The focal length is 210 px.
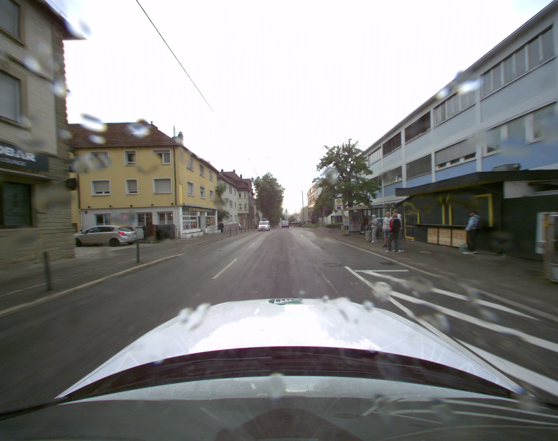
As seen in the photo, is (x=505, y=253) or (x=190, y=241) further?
(x=190, y=241)

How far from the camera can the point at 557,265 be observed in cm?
457

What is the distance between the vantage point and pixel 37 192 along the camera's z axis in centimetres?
858

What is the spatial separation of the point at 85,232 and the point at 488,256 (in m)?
21.5

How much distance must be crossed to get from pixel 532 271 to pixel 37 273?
15.0 metres

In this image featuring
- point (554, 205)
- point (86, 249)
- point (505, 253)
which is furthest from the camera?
point (86, 249)

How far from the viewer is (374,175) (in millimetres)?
26379

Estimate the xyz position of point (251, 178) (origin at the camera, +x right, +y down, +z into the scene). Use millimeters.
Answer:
(-9279, -11896, 61850)

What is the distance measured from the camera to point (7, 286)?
5.45 metres

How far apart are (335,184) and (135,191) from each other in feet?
65.9

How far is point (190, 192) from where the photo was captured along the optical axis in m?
23.4

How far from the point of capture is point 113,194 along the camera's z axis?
20286mm

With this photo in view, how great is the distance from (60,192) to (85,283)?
6.79 m

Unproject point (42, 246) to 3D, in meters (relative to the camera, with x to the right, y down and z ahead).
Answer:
(-9.95, 1.11, 8.63)

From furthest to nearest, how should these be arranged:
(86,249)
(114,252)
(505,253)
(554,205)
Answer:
1. (86,249)
2. (114,252)
3. (505,253)
4. (554,205)

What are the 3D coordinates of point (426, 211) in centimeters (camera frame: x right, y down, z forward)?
(790, -41, 1150)

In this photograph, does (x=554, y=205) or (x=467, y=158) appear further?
(x=467, y=158)

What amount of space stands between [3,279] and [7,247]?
195 centimetres

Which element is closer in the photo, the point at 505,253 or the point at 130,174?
the point at 505,253

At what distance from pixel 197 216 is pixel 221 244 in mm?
11783

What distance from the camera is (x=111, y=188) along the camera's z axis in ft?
66.6

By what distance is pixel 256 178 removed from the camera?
2512 inches

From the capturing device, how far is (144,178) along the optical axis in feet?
66.5
